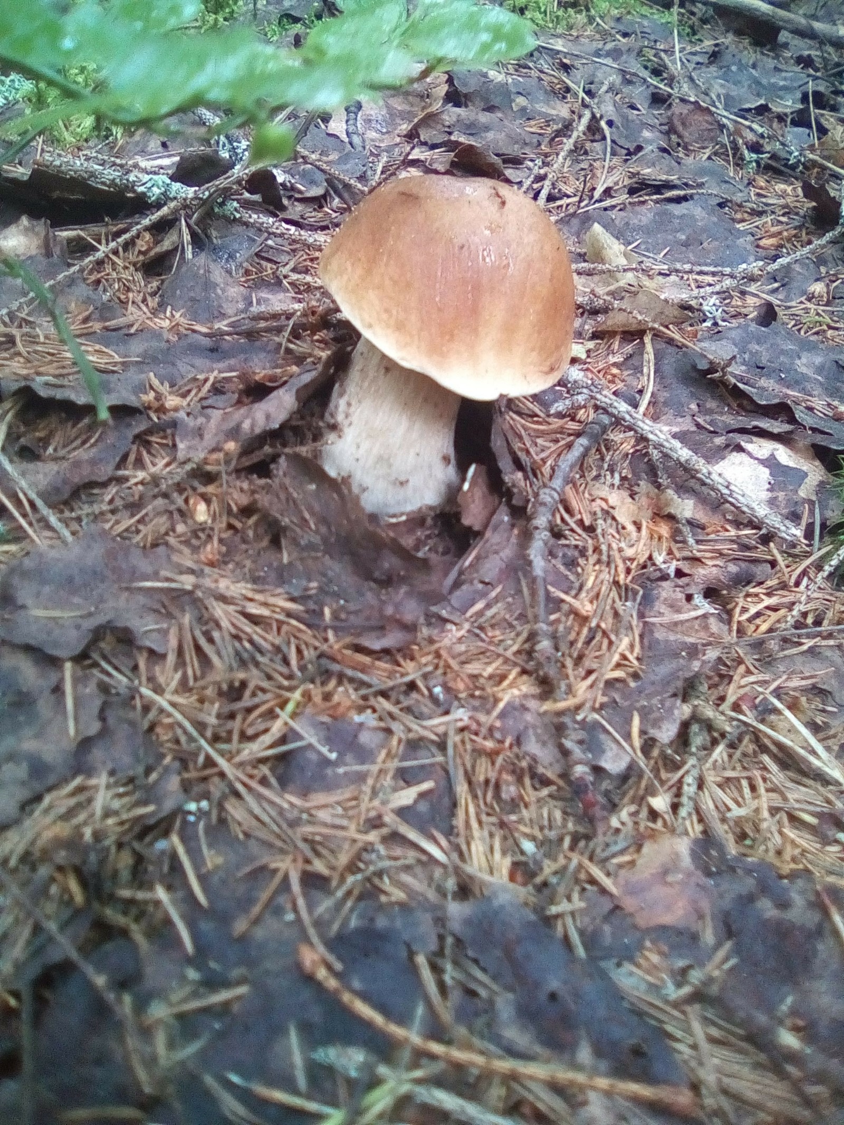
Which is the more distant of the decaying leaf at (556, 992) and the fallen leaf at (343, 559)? the fallen leaf
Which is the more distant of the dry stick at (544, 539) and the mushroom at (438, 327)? the dry stick
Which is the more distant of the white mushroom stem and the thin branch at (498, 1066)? the white mushroom stem
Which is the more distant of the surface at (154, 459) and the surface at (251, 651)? the surface at (154, 459)
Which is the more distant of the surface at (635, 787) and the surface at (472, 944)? the surface at (635, 787)
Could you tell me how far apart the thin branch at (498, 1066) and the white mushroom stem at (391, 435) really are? approximately 16.2 cm
